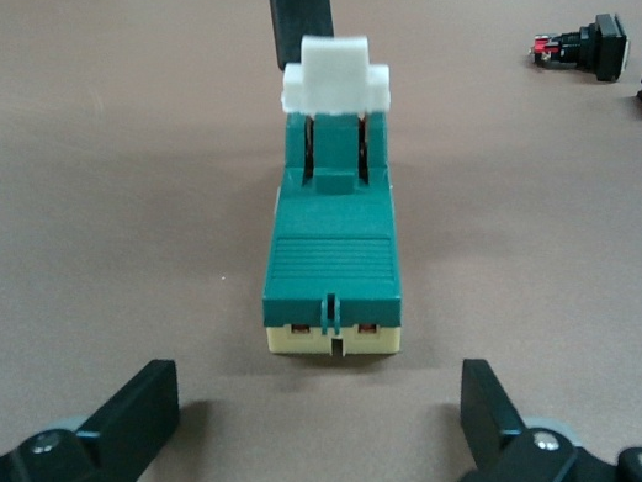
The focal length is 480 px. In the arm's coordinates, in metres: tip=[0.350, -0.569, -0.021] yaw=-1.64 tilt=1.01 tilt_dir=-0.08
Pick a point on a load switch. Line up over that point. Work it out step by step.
Load switch: at (333, 263)
Where the gripper would land: (318, 386)
Gap right in the picture ≈ 0.006 m
Gap up in the picture ≈ 0.020 m
Picture right, in the arm's axes = (cos(yaw), sin(yaw)) = (cos(-1.64), sin(-1.64)) = (-0.069, -0.998)
Picture up, in the arm's axes = (-sin(yaw), cos(yaw)) = (0.998, -0.069)
Move = gap right × picture right + gap up × picture up = 0.006 × (-0.069, -0.998) + 0.020 × (0.998, -0.069) = (0.020, -0.007) m
Target = tip + move = (0.350, -0.569) + (0.020, -0.007) = (0.370, -0.576) m
Length of the move = √(0.020² + (-0.007)²) = 0.021 m
Lined up before the move (within 0.02 m)? 0.021 ≥ 0.02, so no
